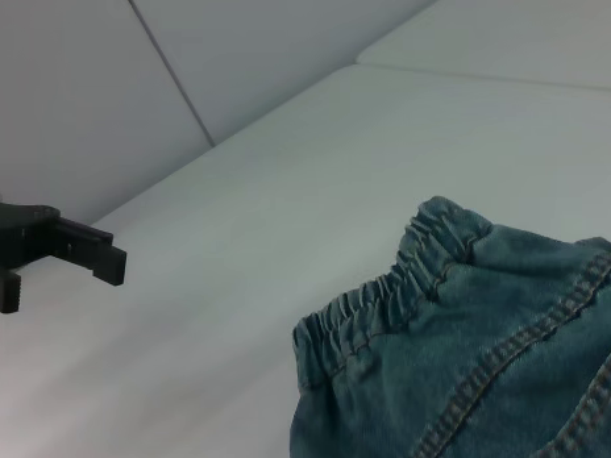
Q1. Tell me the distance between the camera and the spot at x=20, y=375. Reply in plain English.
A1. Maybe 655 mm.

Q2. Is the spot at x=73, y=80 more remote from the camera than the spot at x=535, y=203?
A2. yes

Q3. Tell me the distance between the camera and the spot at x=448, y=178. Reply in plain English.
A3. Roughly 605 mm from the viewpoint.

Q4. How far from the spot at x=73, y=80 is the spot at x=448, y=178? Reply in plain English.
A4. Roughly 445 mm in a straight line.

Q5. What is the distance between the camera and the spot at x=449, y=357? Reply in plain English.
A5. About 411 mm from the camera.

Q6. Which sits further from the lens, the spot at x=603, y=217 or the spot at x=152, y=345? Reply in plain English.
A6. the spot at x=152, y=345

